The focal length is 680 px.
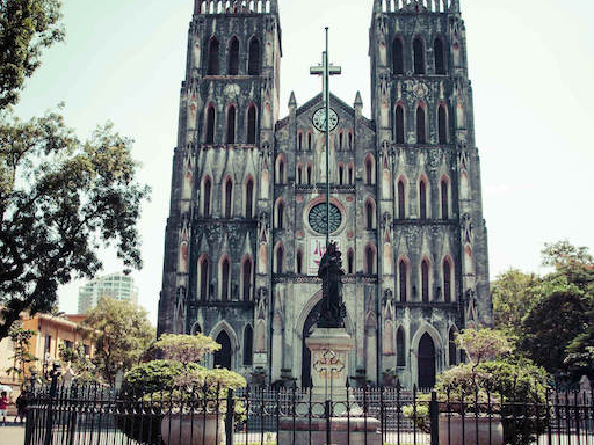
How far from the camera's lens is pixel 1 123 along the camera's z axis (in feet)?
87.8

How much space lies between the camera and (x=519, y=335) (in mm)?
37018

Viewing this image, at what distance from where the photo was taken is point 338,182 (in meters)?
33.8

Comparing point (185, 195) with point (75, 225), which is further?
point (185, 195)

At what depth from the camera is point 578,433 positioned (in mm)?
9650

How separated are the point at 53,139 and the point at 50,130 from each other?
385 mm

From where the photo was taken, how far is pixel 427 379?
31.5 m

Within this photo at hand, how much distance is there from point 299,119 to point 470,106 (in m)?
8.69

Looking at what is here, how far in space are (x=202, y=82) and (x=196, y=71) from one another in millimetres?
655

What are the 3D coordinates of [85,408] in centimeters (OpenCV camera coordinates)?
(-303, 267, 999)

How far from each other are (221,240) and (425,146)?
1114cm

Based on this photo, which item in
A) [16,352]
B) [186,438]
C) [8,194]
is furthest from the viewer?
[16,352]

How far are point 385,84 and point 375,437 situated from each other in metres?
24.7

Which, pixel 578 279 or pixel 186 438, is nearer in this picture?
pixel 186 438

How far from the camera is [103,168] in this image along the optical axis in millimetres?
28682

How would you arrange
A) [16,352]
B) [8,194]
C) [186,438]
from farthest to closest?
[16,352] > [8,194] > [186,438]

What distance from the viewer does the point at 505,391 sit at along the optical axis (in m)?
14.5

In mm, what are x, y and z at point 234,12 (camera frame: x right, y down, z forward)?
(-3346, -11397, 37266)

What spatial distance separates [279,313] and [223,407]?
56.1 feet

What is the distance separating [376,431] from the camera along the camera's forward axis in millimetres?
12758

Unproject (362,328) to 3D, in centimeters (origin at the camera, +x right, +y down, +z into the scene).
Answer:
(305, 493, 3164)

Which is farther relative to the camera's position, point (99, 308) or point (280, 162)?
point (99, 308)

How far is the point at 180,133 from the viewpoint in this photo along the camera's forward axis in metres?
34.9
